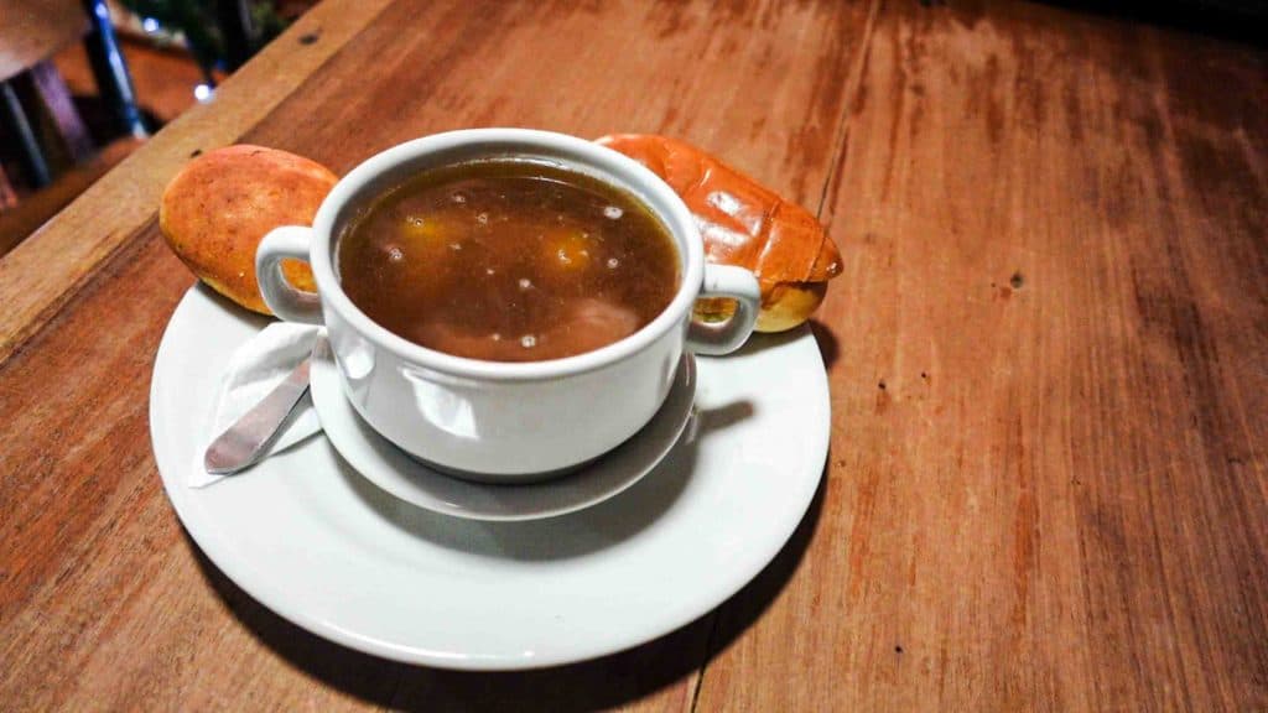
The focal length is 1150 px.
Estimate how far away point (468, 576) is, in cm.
33.2
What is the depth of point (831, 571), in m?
0.380
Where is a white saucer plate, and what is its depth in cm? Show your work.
Position in the image: (499, 566)
Opposite edges: (186, 520), (804, 510)
Size in pixels = √((804 - 186)² + (520 - 510)²) = 618 px
Actual size ≈ 18.4 cm
Distance from the camera = focal length × actual size / size in pixels = 1150 × 18.4 / 618 = 34.2 cm
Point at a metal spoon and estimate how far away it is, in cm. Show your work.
Position in the image: (256, 426)
Opposite edges: (212, 473), (307, 359)
Size in pixels = √((307 - 212)² + (473 - 359)²) = 148 px
Actual size ≈ 4.6 cm
Distance from the camera = focal length × actual size / size in pixels = 1150 × 4.6 / 148 = 35.7 cm
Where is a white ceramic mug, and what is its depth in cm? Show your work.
Position in the image: (483, 391)
Opposite edges: (266, 300), (738, 345)
Size in pixels = √((738 - 266)² + (345 - 300)²) = 474 px
Actual size ≈ 13.5 cm
Distance from the camera = focal length × actual size / size in pixels = 1150 × 13.5 / 474 = 32.8 cm
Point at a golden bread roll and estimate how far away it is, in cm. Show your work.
Position in the image: (744, 227)
Opposite edges: (618, 134), (821, 301)
Size in pixels = √((821 - 618)² + (301 - 134)²) = 263 px
Actual size ≈ 9.9 cm
Distance from the camera = focal length × actual size / size in pixels = 1150 × 9.9 / 263 = 43.3 cm
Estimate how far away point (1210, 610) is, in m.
0.390
